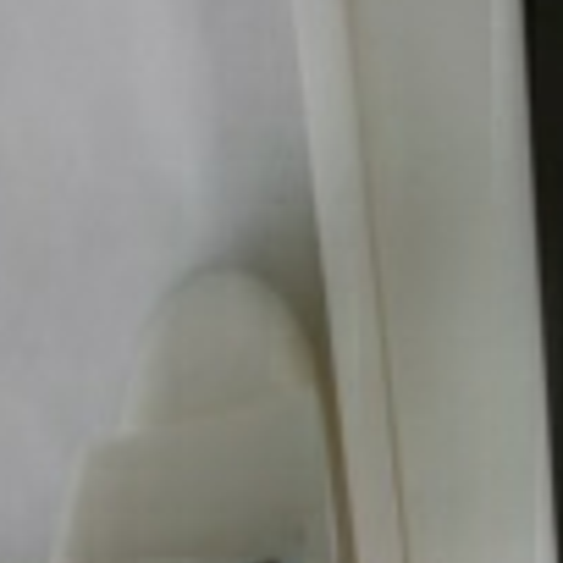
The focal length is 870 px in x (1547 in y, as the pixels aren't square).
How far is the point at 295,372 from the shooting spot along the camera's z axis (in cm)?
13.0

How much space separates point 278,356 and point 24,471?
4.7cm

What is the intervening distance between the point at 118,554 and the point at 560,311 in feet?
0.29

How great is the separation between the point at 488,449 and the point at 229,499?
4.7 cm

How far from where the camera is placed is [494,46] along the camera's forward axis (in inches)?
4.31

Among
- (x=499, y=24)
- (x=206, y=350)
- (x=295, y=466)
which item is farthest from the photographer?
(x=206, y=350)

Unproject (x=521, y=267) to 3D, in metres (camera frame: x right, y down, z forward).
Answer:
(0.032, -0.001, 0.114)

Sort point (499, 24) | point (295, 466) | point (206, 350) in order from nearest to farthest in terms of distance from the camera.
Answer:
point (295, 466) → point (499, 24) → point (206, 350)

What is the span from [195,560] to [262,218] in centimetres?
6.2

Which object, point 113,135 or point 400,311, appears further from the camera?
point 113,135

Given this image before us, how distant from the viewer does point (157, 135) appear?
0.452ft

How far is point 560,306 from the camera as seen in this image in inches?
5.75

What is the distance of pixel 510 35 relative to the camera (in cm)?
10.9

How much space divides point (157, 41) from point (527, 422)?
0.209ft

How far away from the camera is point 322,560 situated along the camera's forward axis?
0.08 m

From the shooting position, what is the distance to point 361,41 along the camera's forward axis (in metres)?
0.11

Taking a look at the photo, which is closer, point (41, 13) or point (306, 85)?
point (306, 85)

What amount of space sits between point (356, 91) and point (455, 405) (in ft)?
0.09

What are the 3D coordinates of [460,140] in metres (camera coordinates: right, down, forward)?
(0.023, -0.010, 0.112)

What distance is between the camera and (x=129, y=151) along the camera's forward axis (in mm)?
138

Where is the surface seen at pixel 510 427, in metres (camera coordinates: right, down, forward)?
(0.032, 0.011, 0.119)

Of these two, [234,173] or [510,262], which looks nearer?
[510,262]

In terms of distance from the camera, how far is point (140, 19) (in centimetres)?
13.5
